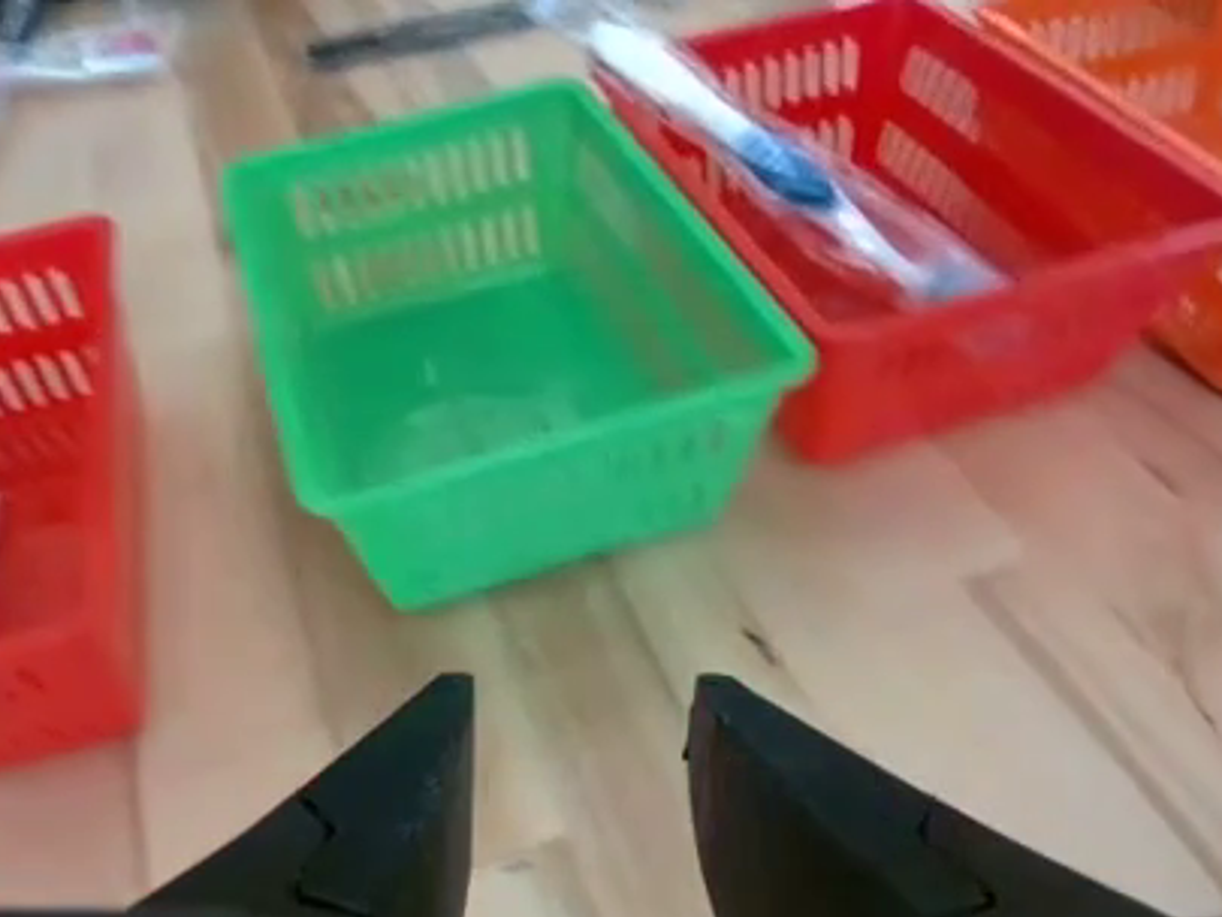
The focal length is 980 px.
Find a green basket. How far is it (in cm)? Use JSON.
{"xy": [532, 351], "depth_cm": 30.2}
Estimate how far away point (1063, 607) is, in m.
0.23
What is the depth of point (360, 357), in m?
0.31
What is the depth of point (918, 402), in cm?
24.8
